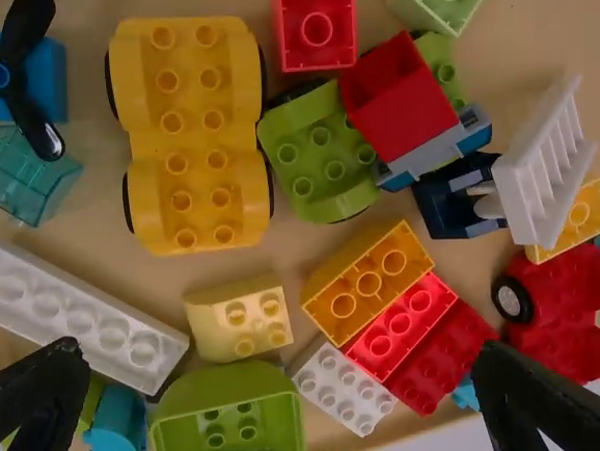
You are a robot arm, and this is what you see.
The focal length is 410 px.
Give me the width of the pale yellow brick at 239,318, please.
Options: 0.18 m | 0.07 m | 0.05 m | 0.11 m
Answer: 0.05 m
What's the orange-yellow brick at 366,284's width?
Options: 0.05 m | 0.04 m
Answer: 0.04 m
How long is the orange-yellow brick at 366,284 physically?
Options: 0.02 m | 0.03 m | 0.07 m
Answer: 0.07 m
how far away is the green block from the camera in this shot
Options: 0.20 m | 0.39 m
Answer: 0.20 m
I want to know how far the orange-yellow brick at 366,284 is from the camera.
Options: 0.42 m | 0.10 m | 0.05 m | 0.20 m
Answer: 0.20 m
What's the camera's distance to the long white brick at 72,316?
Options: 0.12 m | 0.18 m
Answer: 0.18 m
